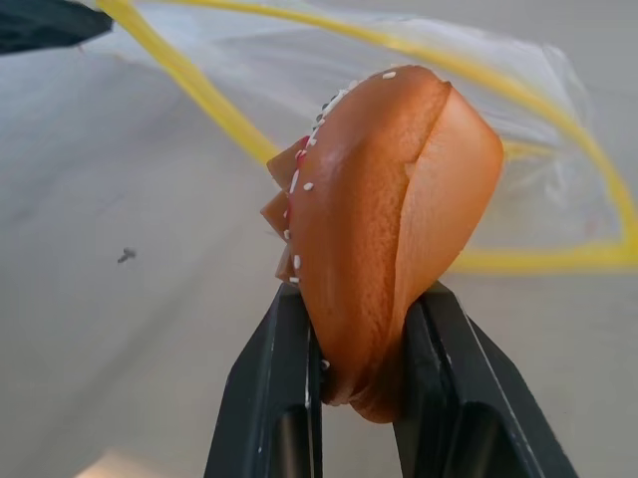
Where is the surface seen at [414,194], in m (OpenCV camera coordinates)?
(0.016, -0.007, 0.063)

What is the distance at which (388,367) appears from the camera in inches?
2.58

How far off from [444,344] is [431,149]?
3.1cm

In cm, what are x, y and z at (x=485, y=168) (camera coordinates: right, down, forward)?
(3.2, -1.3, 7.2)

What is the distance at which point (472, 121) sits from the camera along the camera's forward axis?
0.072 metres

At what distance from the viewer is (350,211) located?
60mm

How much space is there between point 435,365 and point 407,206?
25 millimetres

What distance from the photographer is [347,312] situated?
6.3cm

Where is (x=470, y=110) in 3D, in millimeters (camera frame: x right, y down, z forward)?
(29, -24, 73)

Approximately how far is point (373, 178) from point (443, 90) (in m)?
0.024

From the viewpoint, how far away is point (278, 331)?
0.064 meters

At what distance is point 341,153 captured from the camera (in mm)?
65

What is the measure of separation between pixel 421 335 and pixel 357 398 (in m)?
0.016

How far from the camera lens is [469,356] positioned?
0.197ft

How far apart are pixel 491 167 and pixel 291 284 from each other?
43 millimetres

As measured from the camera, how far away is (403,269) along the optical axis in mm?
63

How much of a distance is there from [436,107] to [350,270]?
0.106 feet

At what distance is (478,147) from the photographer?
0.071m
